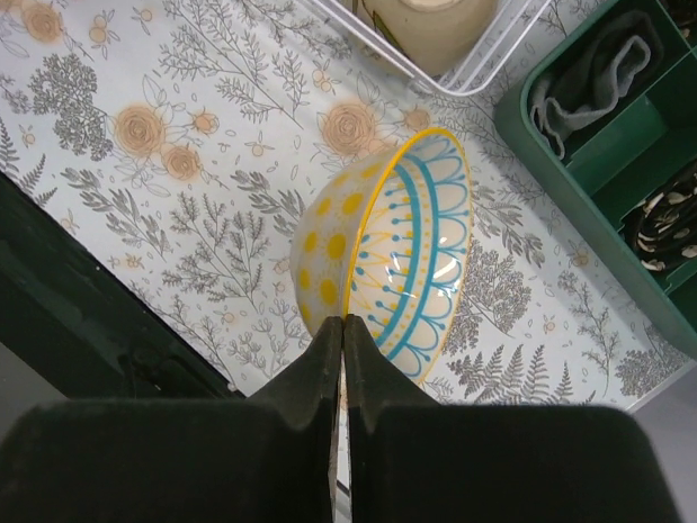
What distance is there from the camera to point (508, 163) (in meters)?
0.372

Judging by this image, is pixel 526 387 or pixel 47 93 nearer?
pixel 47 93

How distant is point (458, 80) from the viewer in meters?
0.359

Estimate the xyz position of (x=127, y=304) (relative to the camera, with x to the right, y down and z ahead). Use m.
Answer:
(-0.198, 0.038, 0.394)

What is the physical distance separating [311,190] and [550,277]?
22.4 centimetres

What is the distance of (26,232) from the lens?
0.380 meters

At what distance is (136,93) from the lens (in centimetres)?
35.7

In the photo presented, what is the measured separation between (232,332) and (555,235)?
0.299m

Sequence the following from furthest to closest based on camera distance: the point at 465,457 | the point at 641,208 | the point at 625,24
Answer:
the point at 641,208
the point at 625,24
the point at 465,457

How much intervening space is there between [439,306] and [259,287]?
0.213 metres

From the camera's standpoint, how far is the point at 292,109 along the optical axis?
1.186 ft

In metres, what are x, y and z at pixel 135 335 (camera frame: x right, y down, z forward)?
(-0.194, 0.068, 0.400)

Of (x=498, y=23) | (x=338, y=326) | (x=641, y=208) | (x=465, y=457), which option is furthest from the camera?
(x=498, y=23)

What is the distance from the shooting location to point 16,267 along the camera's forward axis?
385mm

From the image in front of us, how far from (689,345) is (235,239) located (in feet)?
1.231

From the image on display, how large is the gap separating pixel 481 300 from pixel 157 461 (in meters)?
0.389

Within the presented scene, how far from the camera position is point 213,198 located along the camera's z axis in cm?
37.5

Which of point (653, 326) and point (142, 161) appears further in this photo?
point (653, 326)

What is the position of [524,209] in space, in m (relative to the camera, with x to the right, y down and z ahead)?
(0.151, -0.044, 0.380)

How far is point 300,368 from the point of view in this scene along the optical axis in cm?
9.6

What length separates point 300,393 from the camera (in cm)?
8.2

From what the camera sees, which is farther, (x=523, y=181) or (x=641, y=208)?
(x=523, y=181)

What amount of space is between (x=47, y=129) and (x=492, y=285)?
0.399 metres
